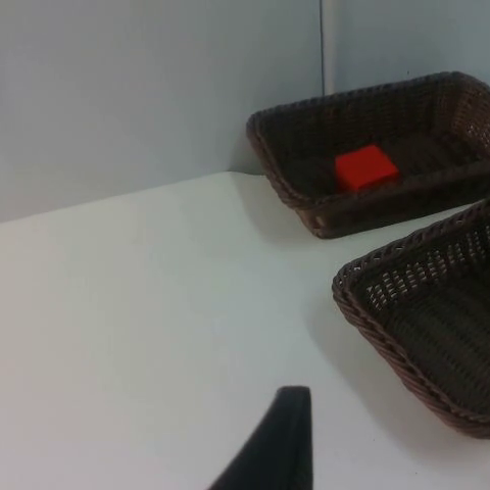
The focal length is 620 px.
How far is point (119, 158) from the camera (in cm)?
68.4
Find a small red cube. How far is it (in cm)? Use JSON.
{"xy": [364, 167], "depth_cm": 64.0}
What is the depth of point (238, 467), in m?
0.087
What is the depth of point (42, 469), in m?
0.466
